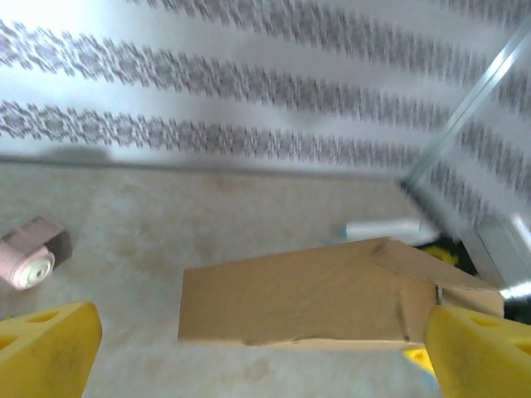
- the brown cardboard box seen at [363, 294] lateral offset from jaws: right 5.0cm
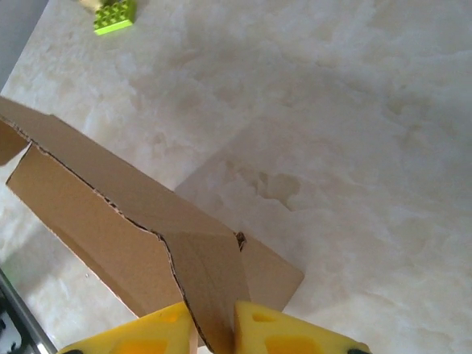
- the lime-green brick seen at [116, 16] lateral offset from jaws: left 12.6cm
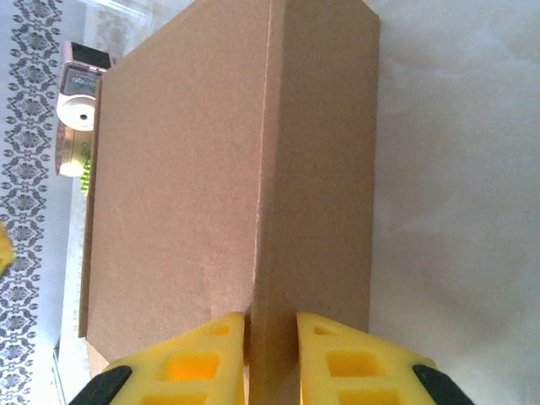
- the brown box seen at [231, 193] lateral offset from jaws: left 1.2cm
